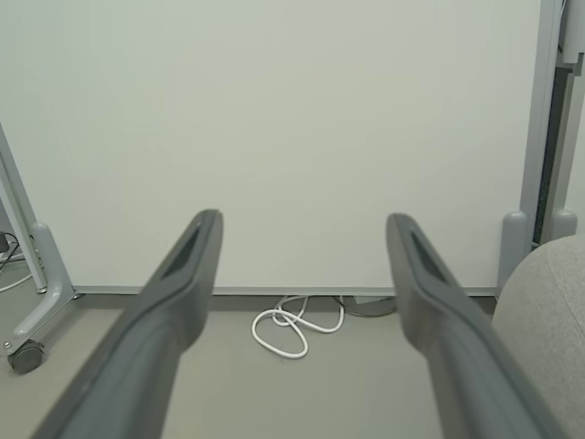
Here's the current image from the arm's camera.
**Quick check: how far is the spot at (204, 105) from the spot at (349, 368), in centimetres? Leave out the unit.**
54.6

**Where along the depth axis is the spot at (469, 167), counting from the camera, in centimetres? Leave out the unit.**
70.4

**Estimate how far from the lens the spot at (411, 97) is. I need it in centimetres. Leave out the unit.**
66.7

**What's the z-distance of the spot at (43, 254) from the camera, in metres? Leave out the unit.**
0.947

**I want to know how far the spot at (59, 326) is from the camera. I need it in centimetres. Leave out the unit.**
99.5

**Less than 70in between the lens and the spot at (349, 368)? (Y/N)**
Y

